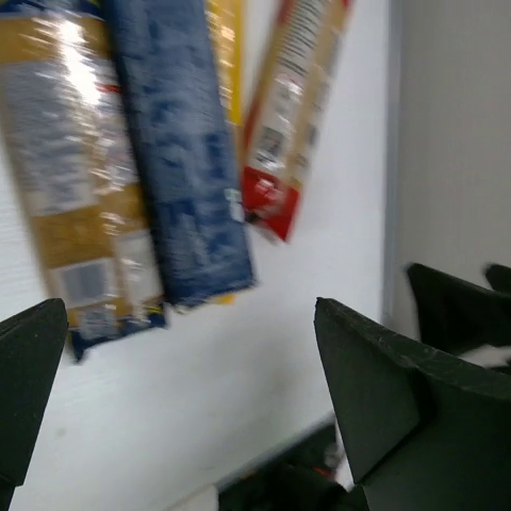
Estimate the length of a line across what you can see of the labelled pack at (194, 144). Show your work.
True size ≈ 6.9 cm
Edges: (136, 156), (230, 137)
Apparent size = √((230 − 136)² + (156 − 137)²) = 96 px
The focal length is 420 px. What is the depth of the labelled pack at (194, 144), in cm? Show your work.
Depth = focal length × true size ÷ apparent size = 420 × 6.9 ÷ 96 = 30.2 cm
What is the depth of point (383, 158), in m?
0.552
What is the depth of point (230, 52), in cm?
33.5
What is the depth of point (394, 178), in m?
0.578
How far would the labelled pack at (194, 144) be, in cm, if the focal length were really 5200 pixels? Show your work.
Depth = focal length × true size ÷ apparent size = 5200 × 6.9 ÷ 96 = 373.8 cm
